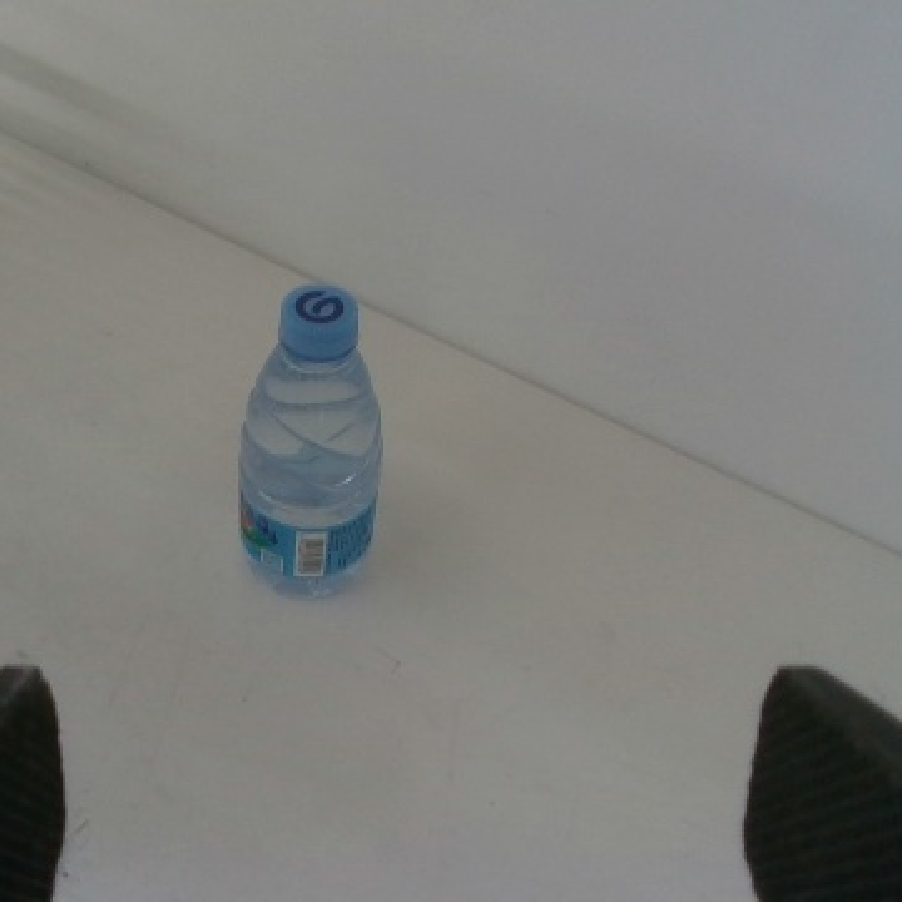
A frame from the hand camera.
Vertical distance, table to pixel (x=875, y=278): 15 centimeters
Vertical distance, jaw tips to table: 34 centimeters
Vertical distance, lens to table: 45 centimeters
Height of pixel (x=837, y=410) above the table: 7 centimeters
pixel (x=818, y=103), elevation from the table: 22 centimeters
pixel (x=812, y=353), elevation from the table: 10 centimeters
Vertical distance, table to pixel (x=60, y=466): 0 centimeters
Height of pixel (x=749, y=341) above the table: 9 centimeters
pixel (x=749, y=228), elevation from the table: 15 centimeters
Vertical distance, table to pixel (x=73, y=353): 0 centimeters
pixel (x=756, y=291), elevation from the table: 12 centimeters
